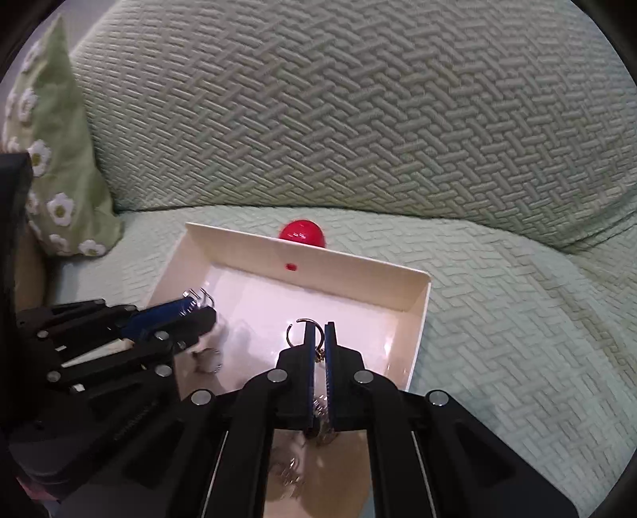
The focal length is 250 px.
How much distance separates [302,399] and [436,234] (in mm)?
185

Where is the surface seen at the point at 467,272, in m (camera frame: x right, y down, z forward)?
(0.124, 0.006, 0.175)

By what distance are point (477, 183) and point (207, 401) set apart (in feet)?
0.76

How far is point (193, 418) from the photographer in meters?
0.06

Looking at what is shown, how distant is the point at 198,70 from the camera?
14.1cm

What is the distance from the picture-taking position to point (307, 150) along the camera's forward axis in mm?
188

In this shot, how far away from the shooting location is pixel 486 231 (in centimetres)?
19.2

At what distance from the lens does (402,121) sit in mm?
153

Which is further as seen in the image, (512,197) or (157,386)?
(512,197)

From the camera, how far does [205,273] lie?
19.6 cm

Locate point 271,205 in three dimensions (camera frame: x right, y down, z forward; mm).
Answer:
(-45, -59, 238)

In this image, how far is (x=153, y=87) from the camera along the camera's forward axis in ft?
0.49

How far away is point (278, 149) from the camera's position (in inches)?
7.52

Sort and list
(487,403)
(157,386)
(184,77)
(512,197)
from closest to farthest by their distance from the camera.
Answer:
(157,386)
(487,403)
(184,77)
(512,197)

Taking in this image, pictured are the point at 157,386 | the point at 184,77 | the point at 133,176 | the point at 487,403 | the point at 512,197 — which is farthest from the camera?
the point at 133,176

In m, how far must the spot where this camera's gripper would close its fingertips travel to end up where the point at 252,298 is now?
0.08

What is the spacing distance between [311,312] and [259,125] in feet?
0.52

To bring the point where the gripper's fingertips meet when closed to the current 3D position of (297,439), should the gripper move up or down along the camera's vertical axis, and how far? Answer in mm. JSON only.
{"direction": "down", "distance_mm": 78}

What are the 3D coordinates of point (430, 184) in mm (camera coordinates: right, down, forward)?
(97, -68, 185)

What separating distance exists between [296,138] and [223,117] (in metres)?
0.07

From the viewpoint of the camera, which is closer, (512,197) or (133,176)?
(512,197)

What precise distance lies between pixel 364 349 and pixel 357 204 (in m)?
0.13

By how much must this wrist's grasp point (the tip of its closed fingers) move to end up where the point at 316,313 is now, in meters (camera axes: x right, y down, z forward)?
(-0.001, -0.001, 0.046)

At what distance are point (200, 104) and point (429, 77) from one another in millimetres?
189

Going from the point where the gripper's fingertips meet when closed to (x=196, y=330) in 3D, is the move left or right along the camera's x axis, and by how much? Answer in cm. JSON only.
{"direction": "left", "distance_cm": 6.7}

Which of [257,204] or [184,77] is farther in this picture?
[257,204]

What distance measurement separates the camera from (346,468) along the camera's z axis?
0.387ft
